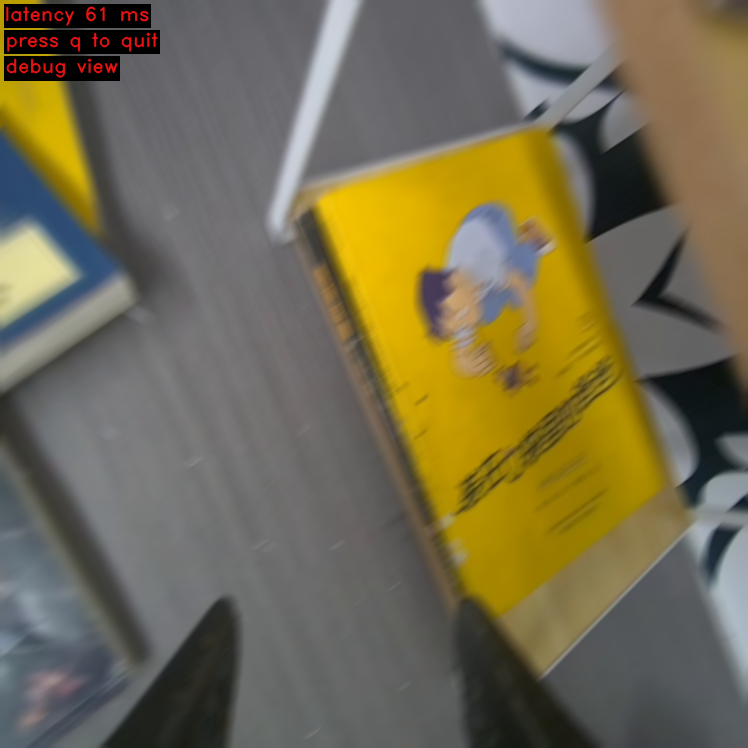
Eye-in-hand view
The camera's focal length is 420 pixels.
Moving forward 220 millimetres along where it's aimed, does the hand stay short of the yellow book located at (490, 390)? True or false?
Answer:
false
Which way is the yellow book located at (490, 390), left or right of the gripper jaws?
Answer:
right
